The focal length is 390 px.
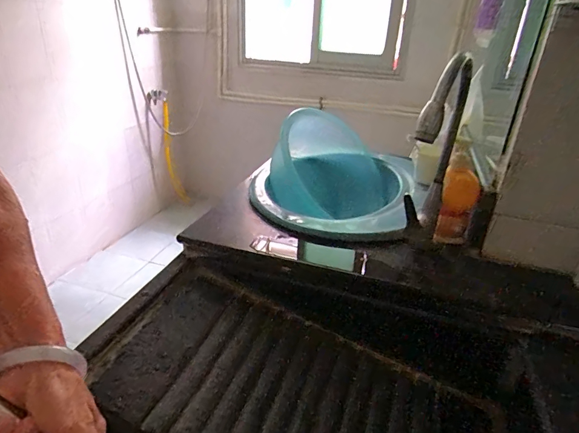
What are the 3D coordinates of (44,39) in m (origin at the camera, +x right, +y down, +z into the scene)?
(-1.105, -0.799, 1.743)

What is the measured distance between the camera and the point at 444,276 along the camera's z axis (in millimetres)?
622

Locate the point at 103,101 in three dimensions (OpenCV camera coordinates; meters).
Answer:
(-0.948, -0.586, 1.974)

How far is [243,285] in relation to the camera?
0.67m

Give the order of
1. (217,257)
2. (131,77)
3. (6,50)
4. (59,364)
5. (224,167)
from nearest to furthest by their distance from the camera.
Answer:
(59,364) → (217,257) → (6,50) → (131,77) → (224,167)

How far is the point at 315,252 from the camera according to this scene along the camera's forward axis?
0.72 metres

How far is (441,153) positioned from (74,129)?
185.5cm

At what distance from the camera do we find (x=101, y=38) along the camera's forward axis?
182.9cm

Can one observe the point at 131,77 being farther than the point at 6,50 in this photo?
Yes

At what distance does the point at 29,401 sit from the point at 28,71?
2022 mm

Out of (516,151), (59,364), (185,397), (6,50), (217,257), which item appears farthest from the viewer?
(6,50)

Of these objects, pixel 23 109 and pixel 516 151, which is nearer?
pixel 516 151

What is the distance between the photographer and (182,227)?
7.213 ft

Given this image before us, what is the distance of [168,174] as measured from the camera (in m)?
2.21

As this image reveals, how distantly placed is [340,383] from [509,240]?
36.5cm

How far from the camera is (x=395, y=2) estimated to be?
1.57 meters

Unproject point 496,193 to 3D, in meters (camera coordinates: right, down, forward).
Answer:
(0.340, -0.038, 0.636)

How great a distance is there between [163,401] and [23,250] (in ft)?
0.91

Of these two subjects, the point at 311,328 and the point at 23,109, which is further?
the point at 23,109

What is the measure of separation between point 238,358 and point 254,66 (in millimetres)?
1818

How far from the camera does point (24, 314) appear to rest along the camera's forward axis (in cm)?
30.3

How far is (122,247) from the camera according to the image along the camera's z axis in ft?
6.92

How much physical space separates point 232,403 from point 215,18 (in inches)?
77.75
